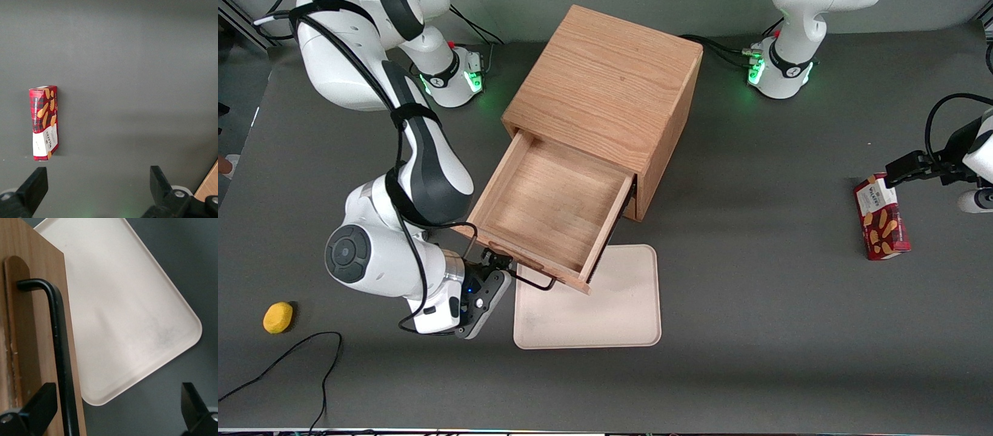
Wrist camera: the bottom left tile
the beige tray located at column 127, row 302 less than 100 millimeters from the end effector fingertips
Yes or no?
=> No
